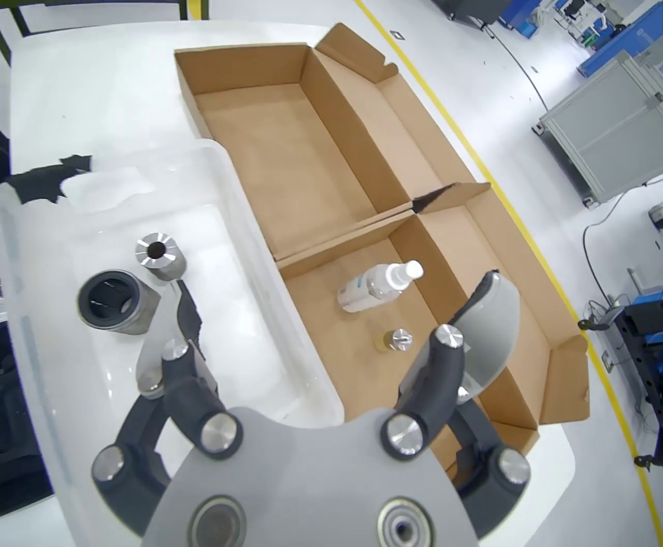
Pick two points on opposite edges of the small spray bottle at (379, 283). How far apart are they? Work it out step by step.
True span: about 3.9 cm
Edge pixels: (371, 267), (388, 302)
Span in pixels = sqrt((388 - 371)^2 + (302 - 267)^2) = 39 px
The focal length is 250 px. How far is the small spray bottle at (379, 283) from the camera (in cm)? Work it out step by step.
Distance from the camera = focal length * true span / span in pixels = 250 * 3.9 / 39 = 25.0 cm
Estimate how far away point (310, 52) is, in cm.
39.0
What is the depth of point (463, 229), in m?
0.403
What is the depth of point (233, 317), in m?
0.290
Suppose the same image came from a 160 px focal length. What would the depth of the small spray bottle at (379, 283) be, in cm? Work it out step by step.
Distance from the camera = focal length * true span / span in pixels = 160 * 3.9 / 39 = 16.0 cm
